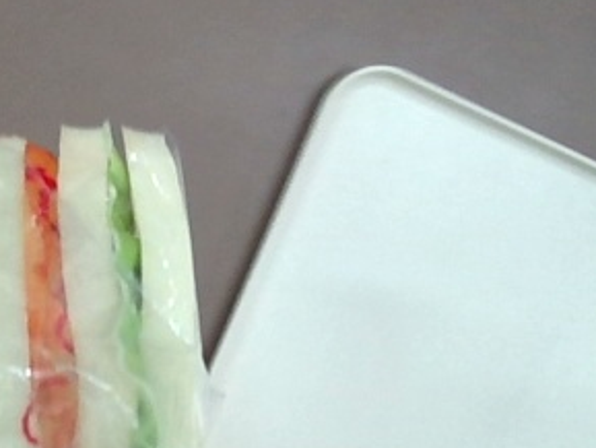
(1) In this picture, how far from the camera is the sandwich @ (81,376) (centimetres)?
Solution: Depth: 13.6 centimetres.
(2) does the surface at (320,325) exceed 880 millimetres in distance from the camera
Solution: No.
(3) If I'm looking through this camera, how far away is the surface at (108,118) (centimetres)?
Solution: Roughly 42.9 centimetres.
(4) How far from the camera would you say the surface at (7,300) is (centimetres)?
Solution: Roughly 13.7 centimetres.
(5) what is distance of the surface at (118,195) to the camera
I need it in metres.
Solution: Estimated at 0.160 metres.
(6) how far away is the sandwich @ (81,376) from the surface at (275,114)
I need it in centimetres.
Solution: roughly 32.8 centimetres
